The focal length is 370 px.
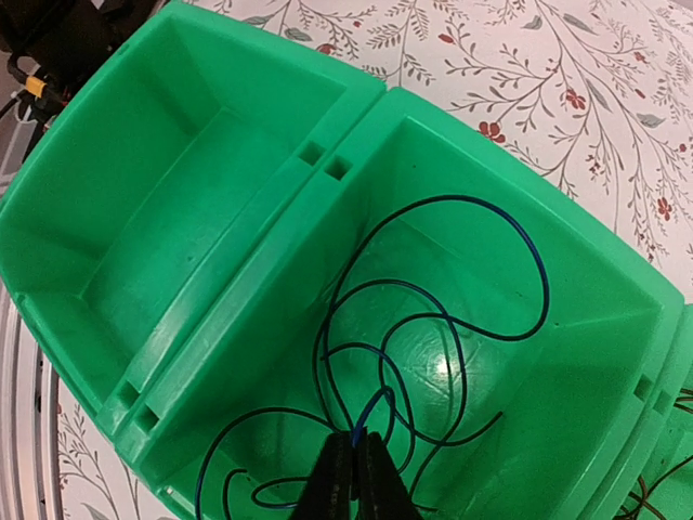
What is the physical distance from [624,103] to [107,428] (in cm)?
32.5

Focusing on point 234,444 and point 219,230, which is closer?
point 234,444

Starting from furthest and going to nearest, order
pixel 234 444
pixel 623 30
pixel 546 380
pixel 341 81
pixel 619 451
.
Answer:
pixel 623 30, pixel 234 444, pixel 546 380, pixel 341 81, pixel 619 451

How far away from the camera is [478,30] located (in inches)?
8.27

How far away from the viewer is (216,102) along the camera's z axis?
19.2cm

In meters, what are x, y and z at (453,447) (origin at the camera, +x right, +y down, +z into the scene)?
(0.047, 0.086, 0.147)

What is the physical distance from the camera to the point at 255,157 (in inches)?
7.49

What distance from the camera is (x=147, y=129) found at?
0.531 ft

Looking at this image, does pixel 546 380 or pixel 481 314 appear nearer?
pixel 546 380

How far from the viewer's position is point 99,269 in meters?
0.18

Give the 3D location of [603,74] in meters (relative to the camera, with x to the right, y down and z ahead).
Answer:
(0.183, -0.131, 0.197)

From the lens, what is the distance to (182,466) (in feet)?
0.40

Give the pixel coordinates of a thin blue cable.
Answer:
(509,325)

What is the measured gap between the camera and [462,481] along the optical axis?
13.5 centimetres

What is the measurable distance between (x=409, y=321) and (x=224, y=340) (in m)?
0.09

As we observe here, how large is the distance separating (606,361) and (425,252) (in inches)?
3.73

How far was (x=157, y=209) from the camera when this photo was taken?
188 mm

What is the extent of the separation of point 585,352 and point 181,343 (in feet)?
0.45
